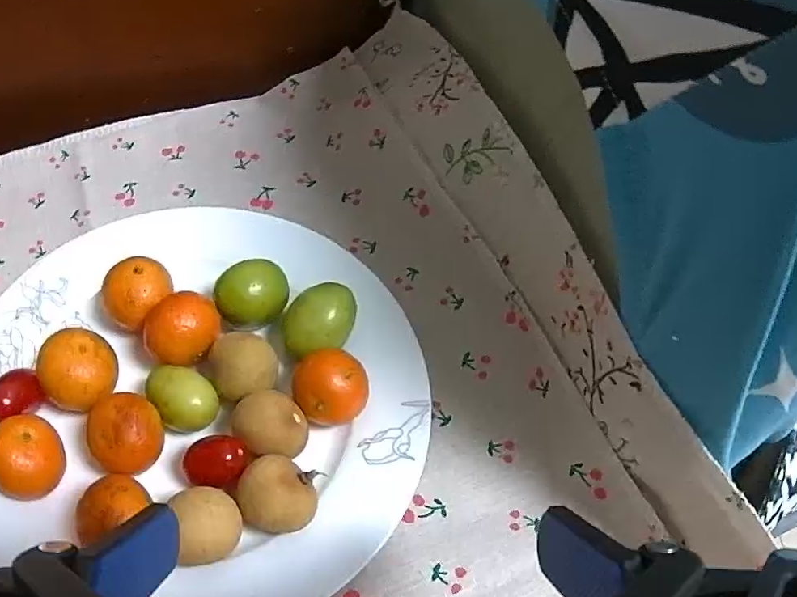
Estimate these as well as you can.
Query: Which is farther away in this picture, the green fruit near [251, 292] or the white plate?
Result: the green fruit
Query: Would the green fruit near [251, 292] make it through a 1.3cm-wide passage? (yes/no)
Result: no
Query: Work out how far the green fruit near [251, 292] is from the white plate near [273, 581]. No need to be exact.
Result: 12cm
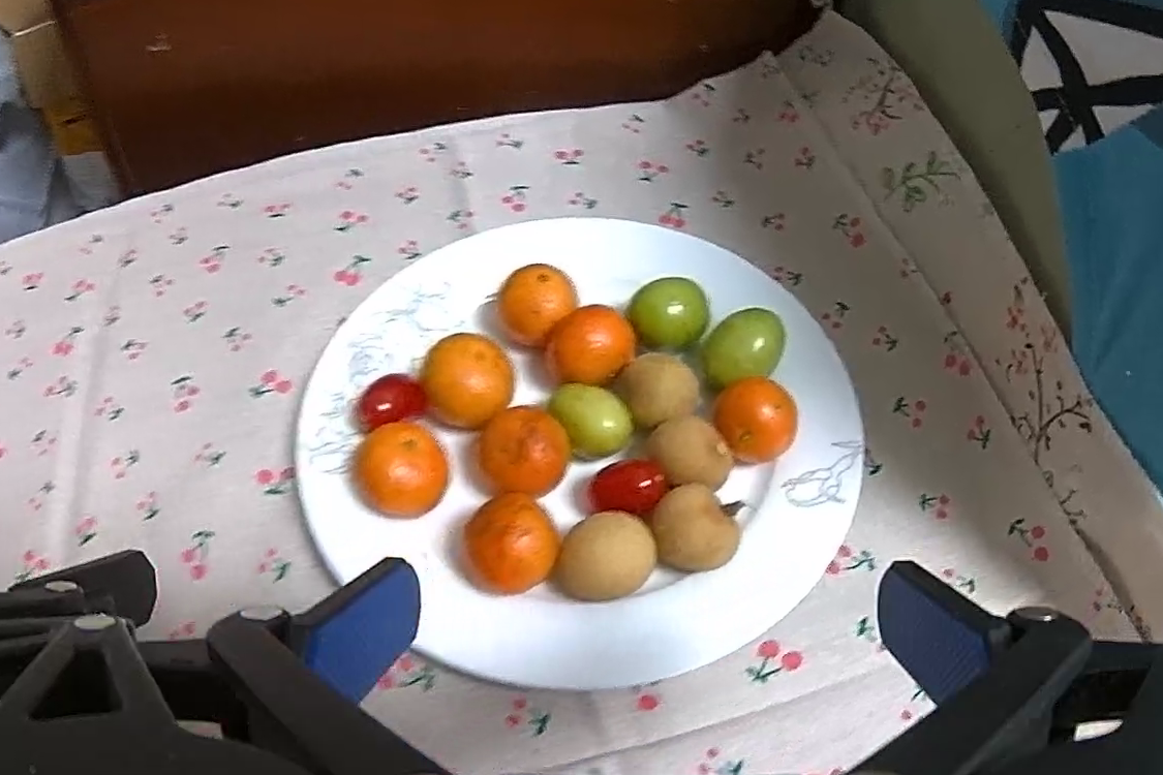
Query: Which is farther away in this picture, the green fruit near [747, 343] or the white plate?
Result: the green fruit
Query: Would the white plate make it through a 8.4cm-wide passage? (yes/no)
Result: no
Query: Work out how far the green fruit near [747, 343] is from the white plate near [541, 638]. No need to be exact.
Result: 13cm
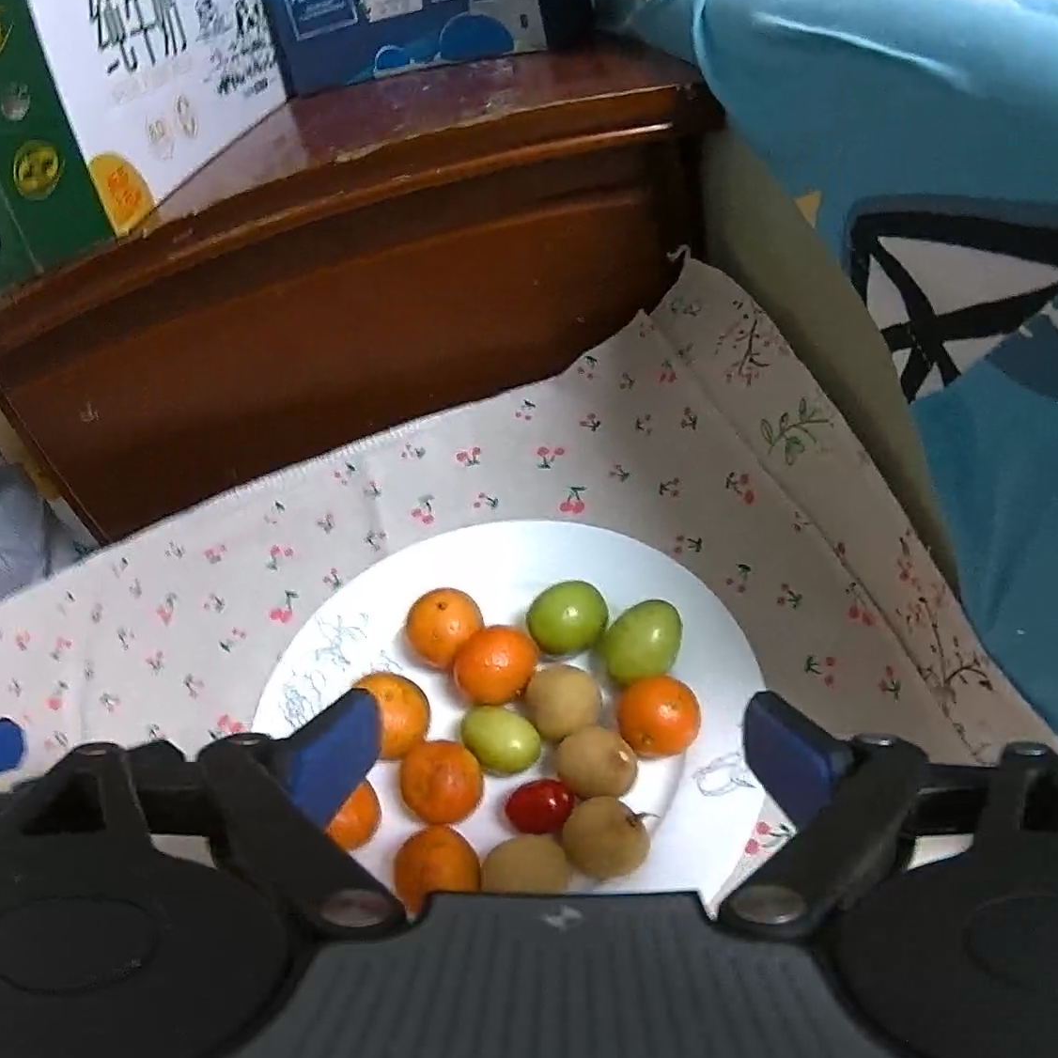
Query: Which is farther away in this picture, the white plate or the green fruit near [567, 615]?
Result: the green fruit
Query: Work out how far the green fruit near [567, 615] is from the white plate near [703, 798]. No need to be exact.
Result: 9cm
